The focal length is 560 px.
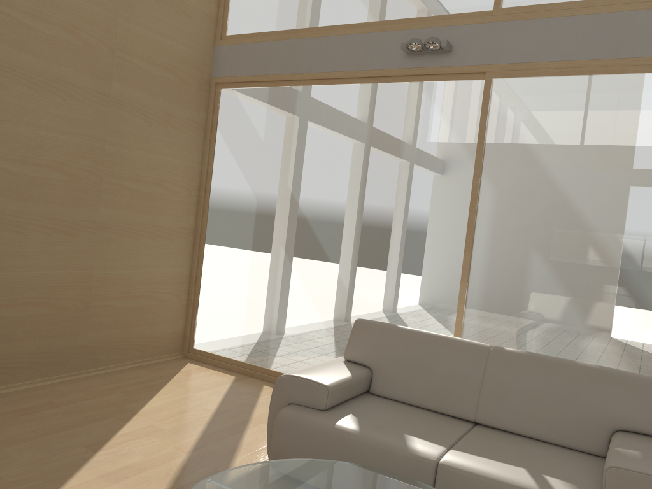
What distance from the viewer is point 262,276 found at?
16.6 ft

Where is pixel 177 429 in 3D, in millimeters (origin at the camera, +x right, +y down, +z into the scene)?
(-959, 1198, 3656)

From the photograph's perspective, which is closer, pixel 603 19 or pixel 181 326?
pixel 603 19

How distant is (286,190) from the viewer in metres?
4.95

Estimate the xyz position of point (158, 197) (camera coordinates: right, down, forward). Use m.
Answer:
(-1.48, -0.42, 5.00)

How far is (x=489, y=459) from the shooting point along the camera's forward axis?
2.62m

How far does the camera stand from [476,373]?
317 cm

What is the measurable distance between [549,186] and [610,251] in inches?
22.5

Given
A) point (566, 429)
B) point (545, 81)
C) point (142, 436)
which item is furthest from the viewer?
point (545, 81)

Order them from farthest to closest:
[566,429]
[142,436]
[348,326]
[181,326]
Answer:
[181,326], [348,326], [142,436], [566,429]

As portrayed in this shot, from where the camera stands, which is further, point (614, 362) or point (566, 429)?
point (614, 362)

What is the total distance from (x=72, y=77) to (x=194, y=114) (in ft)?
4.16

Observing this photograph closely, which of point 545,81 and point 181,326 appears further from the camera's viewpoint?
point 181,326

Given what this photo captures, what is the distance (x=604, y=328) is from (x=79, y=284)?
380cm

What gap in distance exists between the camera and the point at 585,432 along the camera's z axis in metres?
2.84

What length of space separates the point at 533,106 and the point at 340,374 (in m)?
2.26

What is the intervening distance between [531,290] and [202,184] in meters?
3.15

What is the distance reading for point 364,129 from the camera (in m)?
4.58

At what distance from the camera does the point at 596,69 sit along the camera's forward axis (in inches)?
146

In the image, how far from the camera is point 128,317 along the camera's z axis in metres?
4.85

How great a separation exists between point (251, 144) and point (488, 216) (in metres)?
2.26

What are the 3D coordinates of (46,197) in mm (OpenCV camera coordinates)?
(-2022, -339, 4089)

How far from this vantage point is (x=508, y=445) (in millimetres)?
2831
